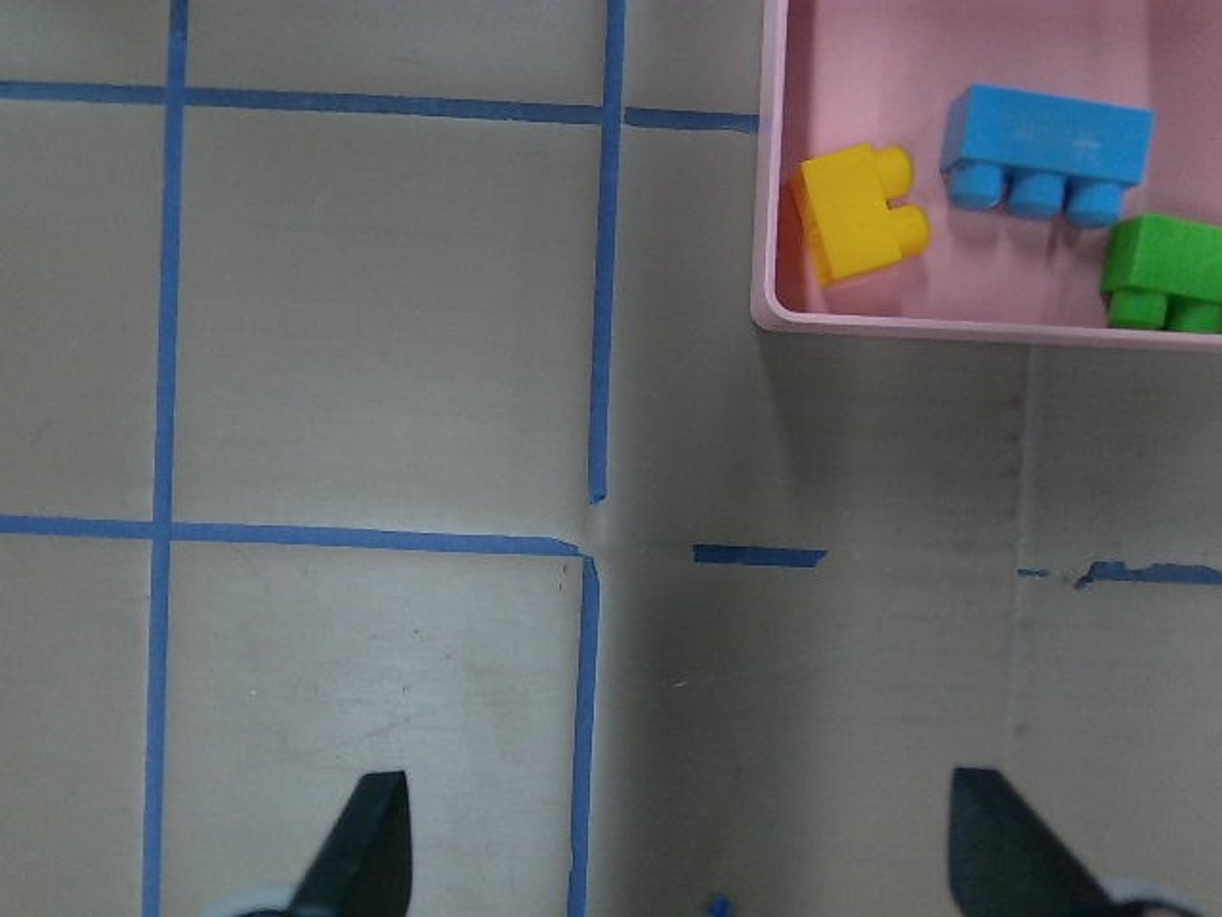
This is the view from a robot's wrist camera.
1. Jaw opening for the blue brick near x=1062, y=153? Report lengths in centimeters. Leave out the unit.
6.0
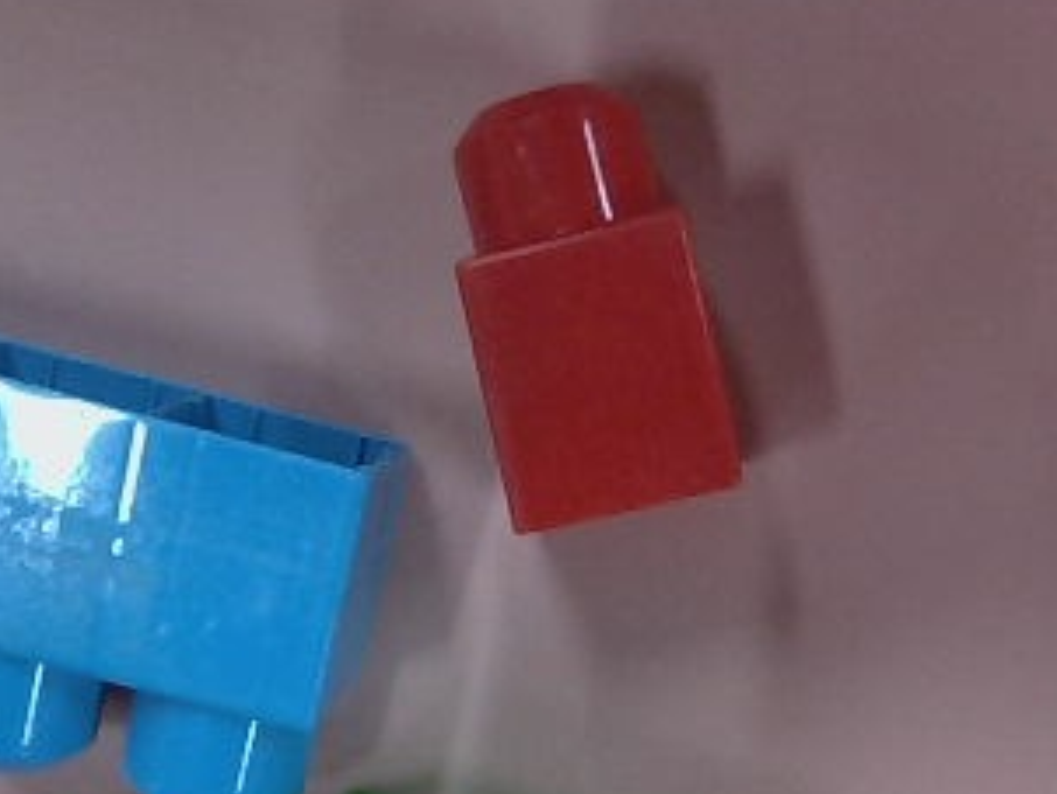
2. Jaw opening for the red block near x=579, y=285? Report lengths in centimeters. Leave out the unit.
2.9
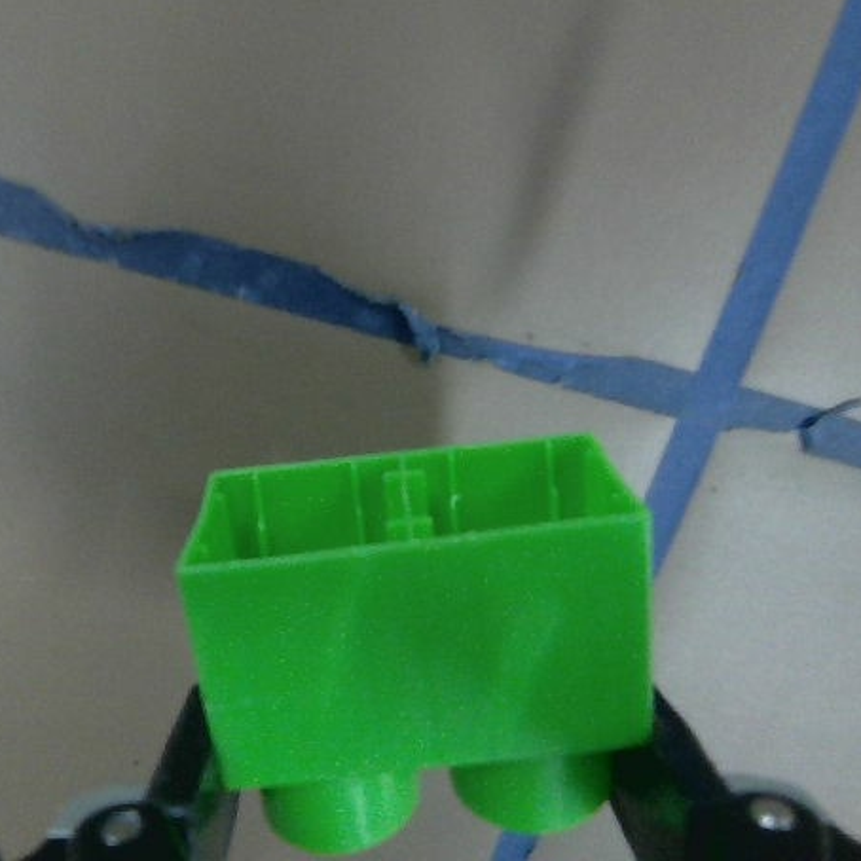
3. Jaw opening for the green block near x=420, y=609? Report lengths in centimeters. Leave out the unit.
6.0
